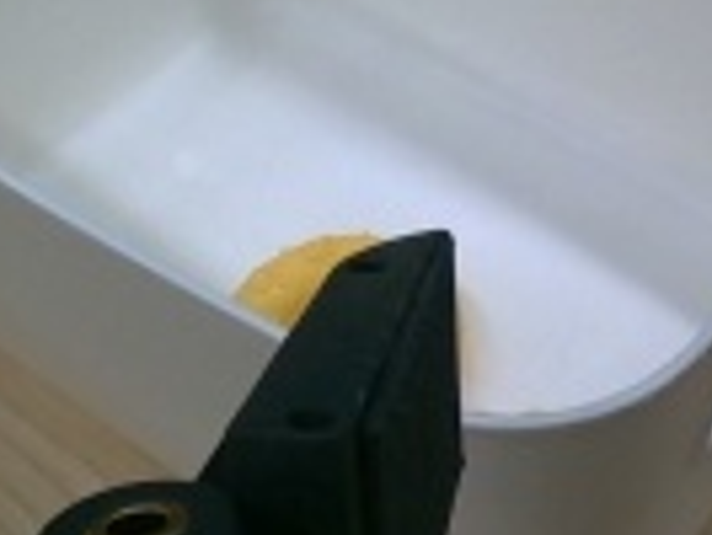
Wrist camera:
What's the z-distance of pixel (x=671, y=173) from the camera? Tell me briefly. Roughly 13.9 inches from the viewpoint.
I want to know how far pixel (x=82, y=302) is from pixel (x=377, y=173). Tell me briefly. roughly 6.4 inches
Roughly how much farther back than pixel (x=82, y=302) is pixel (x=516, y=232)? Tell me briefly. Close to 4.9 inches.
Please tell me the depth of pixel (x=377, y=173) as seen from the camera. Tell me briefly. About 15.1 inches.
